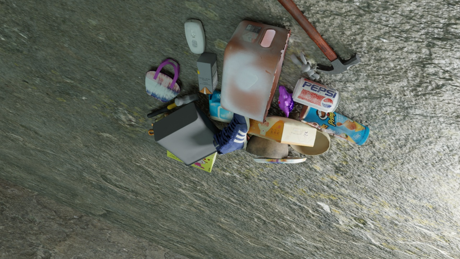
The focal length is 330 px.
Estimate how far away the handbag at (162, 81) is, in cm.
121.2
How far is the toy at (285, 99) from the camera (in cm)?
109.9
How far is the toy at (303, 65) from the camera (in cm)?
100.9
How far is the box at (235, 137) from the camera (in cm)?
133.4
